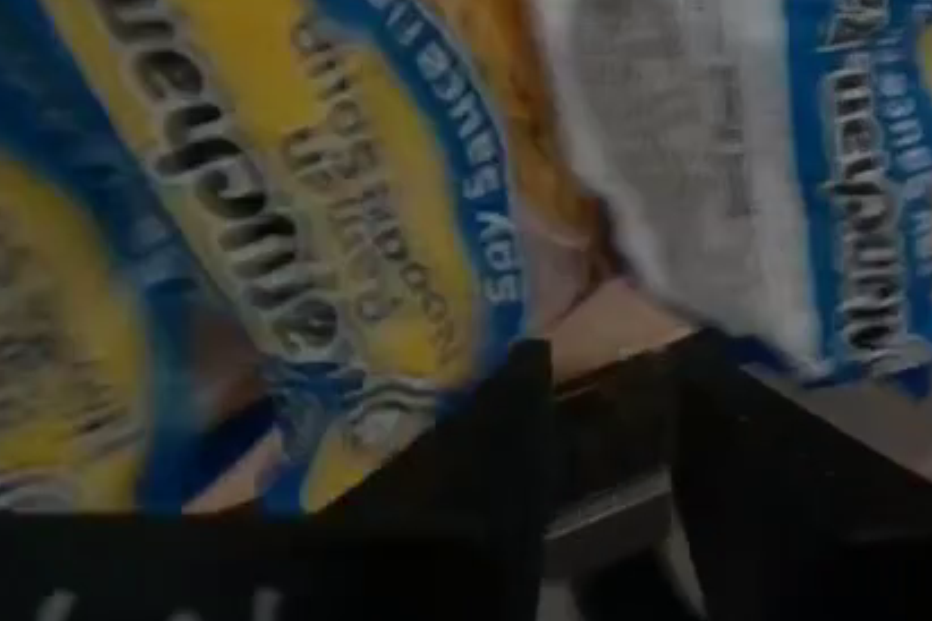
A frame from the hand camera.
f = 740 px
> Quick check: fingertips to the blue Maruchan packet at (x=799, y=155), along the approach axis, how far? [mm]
34 millimetres
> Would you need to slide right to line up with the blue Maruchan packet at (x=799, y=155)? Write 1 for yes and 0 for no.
1
